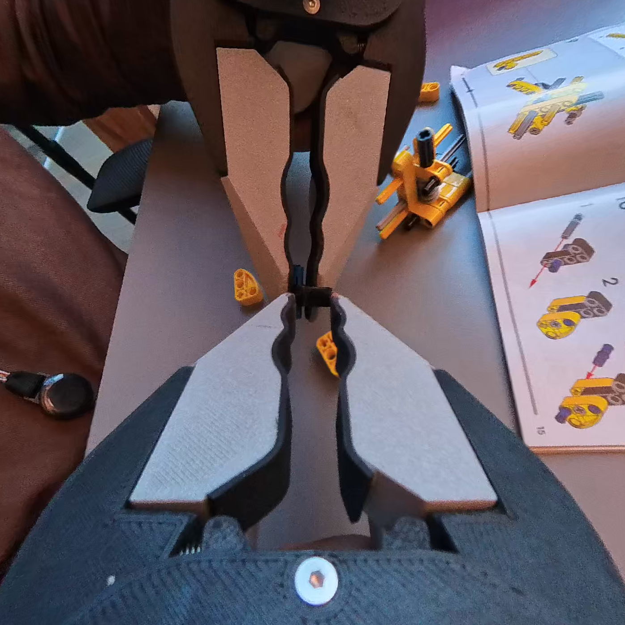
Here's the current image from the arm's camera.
what is distance of the spot at pixel (500, 444) to the camera
Use millimetres.
73 mm
How much further from the camera does the spot at pixel (456, 299) appear to be than the spot at pixel (416, 92)? Use millimetres.
32 mm
What is the range offset of the spot at pixel (422, 229) behind the spot at pixel (324, 484)? Use millimetres.
45 mm
